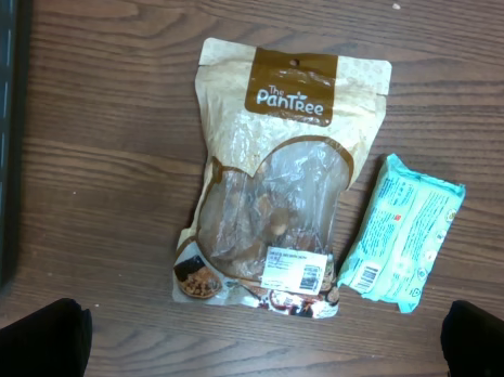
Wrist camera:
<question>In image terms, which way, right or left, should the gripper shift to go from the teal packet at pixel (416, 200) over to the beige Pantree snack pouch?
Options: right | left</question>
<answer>left</answer>
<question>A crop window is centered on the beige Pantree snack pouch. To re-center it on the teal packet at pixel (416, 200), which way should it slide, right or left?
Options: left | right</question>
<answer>right</answer>
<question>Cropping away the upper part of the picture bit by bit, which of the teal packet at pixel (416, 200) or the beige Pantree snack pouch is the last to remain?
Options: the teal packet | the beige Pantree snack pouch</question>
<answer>the teal packet</answer>
